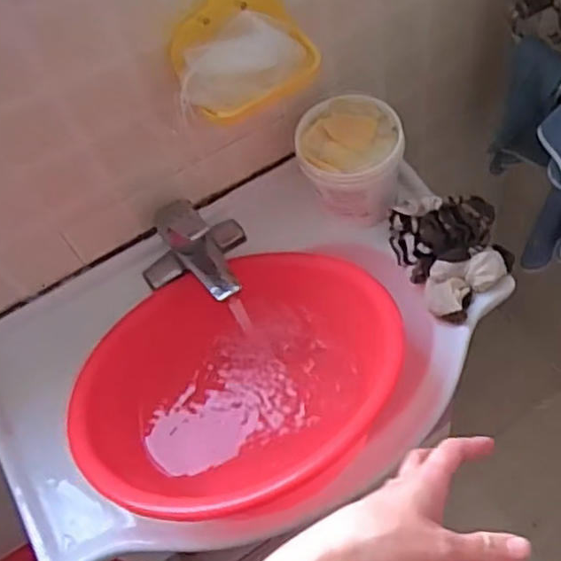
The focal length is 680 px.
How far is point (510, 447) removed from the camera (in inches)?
52.62

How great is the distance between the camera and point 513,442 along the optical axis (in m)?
1.336

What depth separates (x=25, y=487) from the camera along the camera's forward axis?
0.733 meters

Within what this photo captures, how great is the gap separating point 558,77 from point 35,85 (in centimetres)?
58.9

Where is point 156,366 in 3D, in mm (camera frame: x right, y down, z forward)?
(-135, 96, 778)

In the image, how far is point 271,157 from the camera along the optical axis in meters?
0.875

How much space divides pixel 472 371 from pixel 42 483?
89.5 centimetres

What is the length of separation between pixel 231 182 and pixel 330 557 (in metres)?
0.572

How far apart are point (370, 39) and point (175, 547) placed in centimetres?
62.1

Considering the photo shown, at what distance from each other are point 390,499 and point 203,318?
1.473ft

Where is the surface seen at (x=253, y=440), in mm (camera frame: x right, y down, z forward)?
(-28, 181, 778)

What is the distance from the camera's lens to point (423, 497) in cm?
40.7

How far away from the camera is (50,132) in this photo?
0.693 m

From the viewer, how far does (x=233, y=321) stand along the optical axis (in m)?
0.836

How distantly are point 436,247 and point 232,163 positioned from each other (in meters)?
0.276

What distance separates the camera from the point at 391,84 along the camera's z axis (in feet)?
2.933

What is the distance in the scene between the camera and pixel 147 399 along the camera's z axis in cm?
77.7

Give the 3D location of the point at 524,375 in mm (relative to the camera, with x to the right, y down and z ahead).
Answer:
(496, 192, 1329)
